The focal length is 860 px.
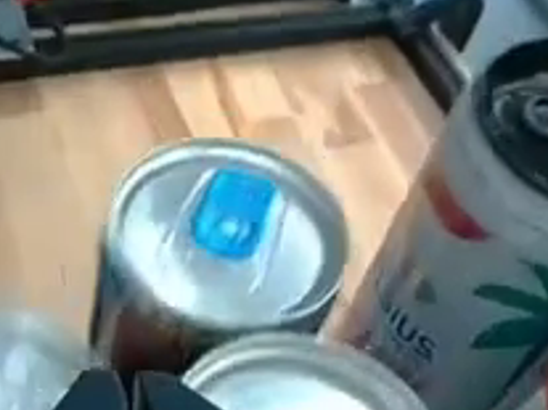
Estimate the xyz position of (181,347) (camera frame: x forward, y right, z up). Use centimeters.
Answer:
(17.1, -1.9, -2.9)

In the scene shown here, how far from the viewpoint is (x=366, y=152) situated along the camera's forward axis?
2.083ft

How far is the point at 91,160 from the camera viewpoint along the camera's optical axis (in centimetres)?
57.2

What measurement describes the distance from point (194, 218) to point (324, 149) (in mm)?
450

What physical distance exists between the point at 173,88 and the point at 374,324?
1.432ft

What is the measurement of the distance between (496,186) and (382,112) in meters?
0.483

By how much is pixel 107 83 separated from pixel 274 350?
48.6cm

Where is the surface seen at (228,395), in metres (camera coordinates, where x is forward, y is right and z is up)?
(0.158, -0.008, -0.035)

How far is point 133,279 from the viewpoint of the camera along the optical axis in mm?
169

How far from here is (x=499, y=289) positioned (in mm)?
194

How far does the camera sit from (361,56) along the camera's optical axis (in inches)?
27.67

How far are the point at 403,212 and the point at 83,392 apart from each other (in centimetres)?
13.4

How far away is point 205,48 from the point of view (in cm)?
65.9

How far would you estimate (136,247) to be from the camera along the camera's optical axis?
0.572 feet

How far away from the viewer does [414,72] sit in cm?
70.2

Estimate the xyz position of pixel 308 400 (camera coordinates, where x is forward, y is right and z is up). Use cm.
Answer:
(16.1, 0.6, -3.6)

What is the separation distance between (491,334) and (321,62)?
19.92 inches

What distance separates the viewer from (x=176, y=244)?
0.583 feet
